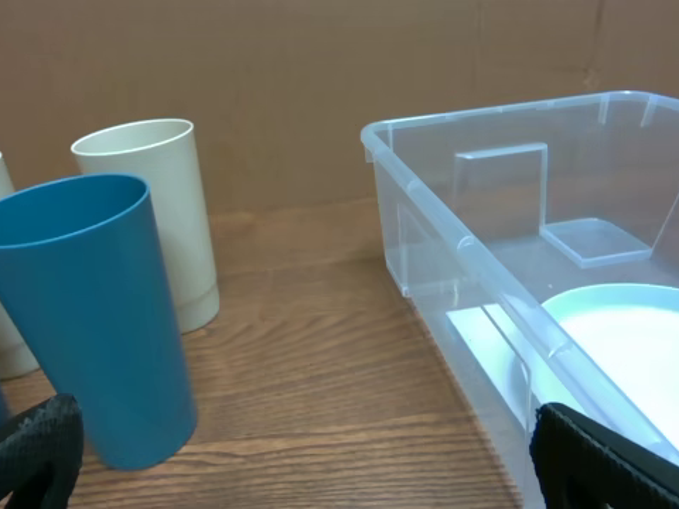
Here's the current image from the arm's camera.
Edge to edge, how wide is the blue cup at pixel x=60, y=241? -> 7.6 cm
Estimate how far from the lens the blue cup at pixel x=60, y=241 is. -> 19.9 cm
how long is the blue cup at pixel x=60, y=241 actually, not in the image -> 17.8 cm
